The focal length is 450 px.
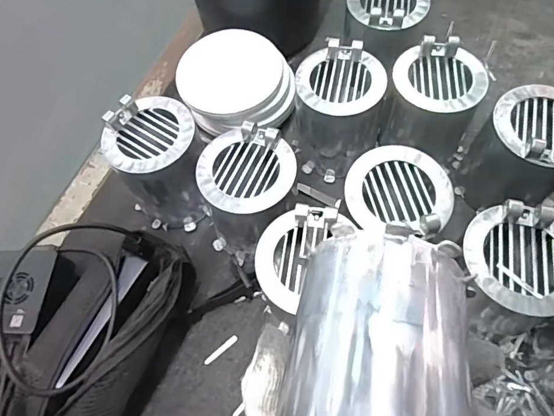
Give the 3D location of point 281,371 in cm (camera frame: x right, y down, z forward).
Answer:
(0.2, 7.7, 21.9)

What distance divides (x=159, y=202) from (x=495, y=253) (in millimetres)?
302

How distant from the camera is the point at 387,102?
43.7cm

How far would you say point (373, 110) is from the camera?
1.386 feet

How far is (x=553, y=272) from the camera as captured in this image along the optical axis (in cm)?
34.0

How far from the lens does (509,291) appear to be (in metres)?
0.334

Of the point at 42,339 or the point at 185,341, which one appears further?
the point at 185,341

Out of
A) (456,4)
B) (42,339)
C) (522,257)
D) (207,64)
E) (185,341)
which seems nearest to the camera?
(522,257)

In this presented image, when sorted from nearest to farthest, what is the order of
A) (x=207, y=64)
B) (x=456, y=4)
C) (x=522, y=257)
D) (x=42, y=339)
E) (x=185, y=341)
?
(x=522, y=257)
(x=42, y=339)
(x=185, y=341)
(x=207, y=64)
(x=456, y=4)

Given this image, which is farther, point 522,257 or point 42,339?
point 42,339

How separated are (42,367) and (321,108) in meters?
0.331

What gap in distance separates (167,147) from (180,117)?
0.034 meters

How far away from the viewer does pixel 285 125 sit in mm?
544

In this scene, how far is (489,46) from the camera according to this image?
22.92 inches

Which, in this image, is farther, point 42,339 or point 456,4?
point 456,4

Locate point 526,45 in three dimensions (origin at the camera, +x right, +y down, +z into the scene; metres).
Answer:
(0.325, -0.214, 0.576)

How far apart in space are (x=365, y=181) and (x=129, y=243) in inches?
8.78

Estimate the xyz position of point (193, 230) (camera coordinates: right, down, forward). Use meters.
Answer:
(-0.092, 0.023, 0.487)

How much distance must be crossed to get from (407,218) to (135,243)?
246 millimetres

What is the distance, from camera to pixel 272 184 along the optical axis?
1.261ft

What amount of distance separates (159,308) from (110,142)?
163mm

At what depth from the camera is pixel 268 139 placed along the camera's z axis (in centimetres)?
39.1

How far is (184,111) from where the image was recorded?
42.1 cm
